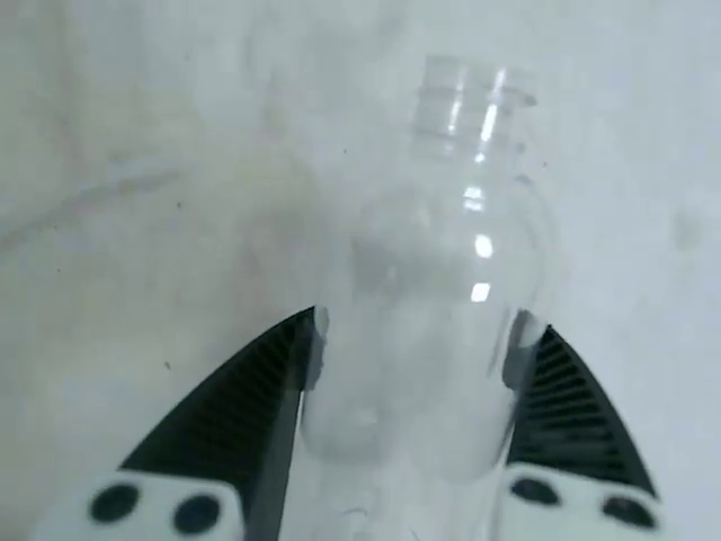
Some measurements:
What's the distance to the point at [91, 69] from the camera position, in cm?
About 12.5 centimeters.
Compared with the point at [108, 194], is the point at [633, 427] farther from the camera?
Yes.
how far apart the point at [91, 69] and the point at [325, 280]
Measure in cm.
About 7.8 centimeters.
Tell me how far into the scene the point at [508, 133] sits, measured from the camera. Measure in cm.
About 13.3 centimeters.
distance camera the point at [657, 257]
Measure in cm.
About 14.7 centimeters.
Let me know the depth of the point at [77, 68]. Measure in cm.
About 12.5 centimeters.
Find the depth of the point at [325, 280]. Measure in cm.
About 13.9 centimeters.
